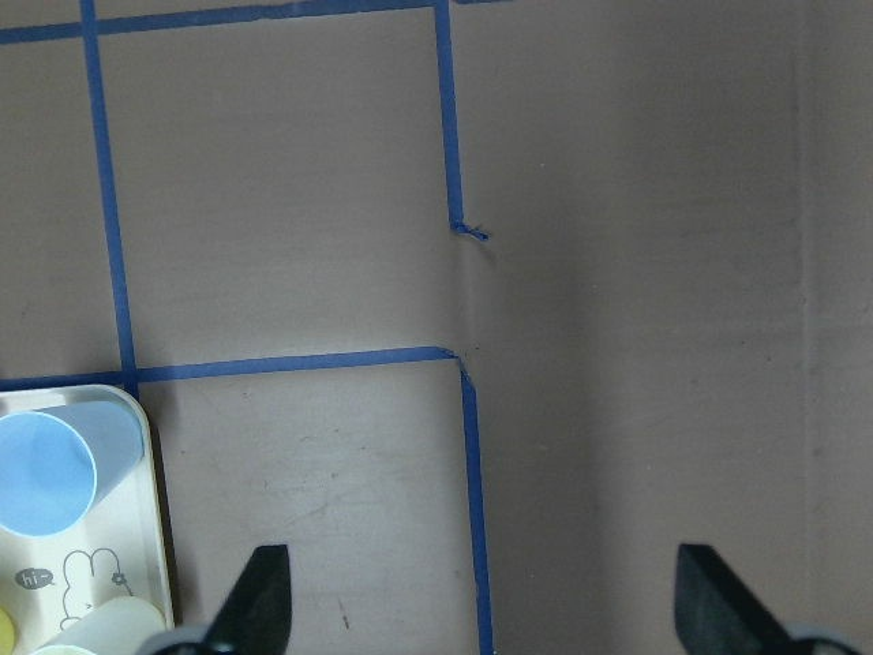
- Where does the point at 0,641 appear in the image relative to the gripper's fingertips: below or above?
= below
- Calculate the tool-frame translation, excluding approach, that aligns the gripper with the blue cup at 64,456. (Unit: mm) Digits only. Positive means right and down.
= [-278, 62]
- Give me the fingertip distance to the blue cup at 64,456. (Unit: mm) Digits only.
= 399
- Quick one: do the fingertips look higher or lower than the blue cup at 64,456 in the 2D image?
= lower
